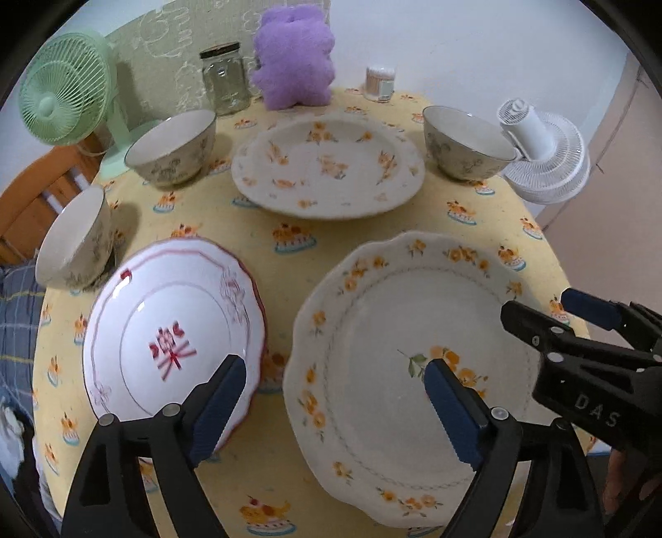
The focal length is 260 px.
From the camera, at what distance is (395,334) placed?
0.18 m

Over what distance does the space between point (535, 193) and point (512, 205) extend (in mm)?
327

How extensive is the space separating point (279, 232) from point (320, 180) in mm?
79

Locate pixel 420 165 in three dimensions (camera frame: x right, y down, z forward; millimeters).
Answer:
(92, -132, 237)

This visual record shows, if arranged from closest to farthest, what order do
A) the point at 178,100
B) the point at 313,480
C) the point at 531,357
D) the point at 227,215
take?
the point at 313,480 < the point at 531,357 < the point at 227,215 < the point at 178,100

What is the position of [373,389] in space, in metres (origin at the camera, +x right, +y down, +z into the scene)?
(0.026, 0.067, 0.161)

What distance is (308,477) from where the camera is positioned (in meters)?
0.14

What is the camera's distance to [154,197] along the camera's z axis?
0.834ft

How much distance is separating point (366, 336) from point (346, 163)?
0.21 metres

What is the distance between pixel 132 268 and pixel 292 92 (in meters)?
0.36

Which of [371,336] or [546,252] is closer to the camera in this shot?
[371,336]

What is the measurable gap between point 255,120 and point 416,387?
16.76 inches

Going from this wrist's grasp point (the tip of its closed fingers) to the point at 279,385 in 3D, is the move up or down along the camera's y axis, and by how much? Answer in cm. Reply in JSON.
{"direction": "down", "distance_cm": 3.3}

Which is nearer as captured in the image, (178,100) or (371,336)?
(371,336)

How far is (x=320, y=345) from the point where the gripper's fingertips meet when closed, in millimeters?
29

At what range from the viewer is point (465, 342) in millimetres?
176

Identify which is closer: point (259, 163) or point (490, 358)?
point (490, 358)

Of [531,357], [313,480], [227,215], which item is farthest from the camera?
[227,215]

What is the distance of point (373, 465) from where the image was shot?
13.0cm

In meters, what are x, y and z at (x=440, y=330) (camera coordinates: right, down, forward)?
(0.079, 0.031, 0.178)

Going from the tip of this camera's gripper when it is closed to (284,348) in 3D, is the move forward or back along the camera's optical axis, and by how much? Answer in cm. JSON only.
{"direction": "forward", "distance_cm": 5.1}

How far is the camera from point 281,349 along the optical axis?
181 mm

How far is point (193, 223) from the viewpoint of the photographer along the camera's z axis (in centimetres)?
23.3

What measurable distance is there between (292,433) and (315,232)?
16.9 cm

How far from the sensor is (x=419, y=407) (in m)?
0.16

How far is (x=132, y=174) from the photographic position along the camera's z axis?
28.1 cm

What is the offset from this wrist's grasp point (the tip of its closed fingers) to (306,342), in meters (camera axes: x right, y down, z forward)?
(-0.016, -0.002, 0.022)
